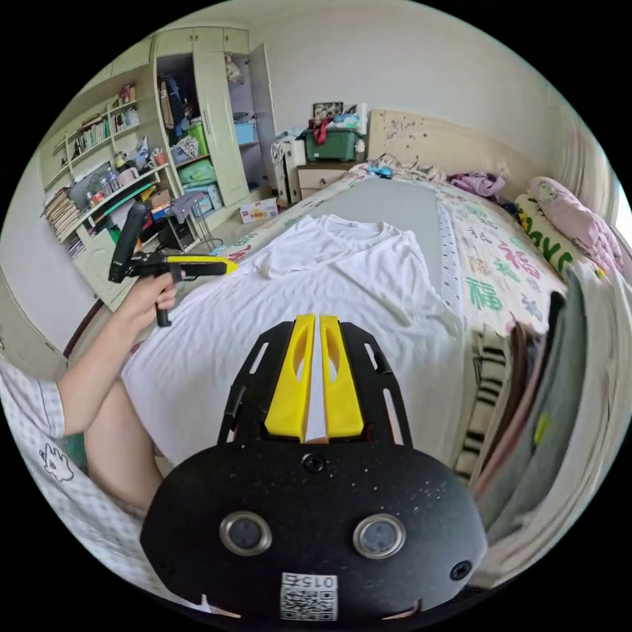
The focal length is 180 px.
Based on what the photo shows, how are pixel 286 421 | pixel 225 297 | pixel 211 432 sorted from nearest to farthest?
pixel 286 421, pixel 211 432, pixel 225 297

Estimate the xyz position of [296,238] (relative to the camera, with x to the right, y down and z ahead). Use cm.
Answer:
(-5.8, -23.4, 50.4)

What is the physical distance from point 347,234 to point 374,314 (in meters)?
0.304

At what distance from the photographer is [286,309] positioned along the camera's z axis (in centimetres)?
33.9

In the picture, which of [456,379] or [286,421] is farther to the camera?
[456,379]

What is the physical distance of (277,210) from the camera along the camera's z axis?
1840mm

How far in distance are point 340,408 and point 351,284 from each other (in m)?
0.331

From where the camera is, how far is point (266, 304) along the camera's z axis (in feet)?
1.144

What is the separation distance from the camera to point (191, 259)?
272 mm

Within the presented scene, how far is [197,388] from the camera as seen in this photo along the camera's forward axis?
9.81 inches

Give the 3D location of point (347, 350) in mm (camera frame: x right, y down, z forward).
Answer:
(15, 15, 90)

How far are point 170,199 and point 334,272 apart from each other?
2.203m

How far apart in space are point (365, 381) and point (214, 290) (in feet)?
1.358

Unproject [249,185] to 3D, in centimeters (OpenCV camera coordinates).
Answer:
(-102.7, -205.0, 230.3)

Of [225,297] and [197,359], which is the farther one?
[225,297]

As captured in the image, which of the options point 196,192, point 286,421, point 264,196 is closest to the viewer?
point 286,421

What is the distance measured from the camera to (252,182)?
2340mm

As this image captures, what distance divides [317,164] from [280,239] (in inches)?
66.20

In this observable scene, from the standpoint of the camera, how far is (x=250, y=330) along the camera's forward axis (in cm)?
31.4

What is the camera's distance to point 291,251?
1.517ft

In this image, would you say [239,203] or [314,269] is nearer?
[314,269]

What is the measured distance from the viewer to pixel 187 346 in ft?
0.984

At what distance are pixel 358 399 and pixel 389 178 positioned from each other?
1.659m
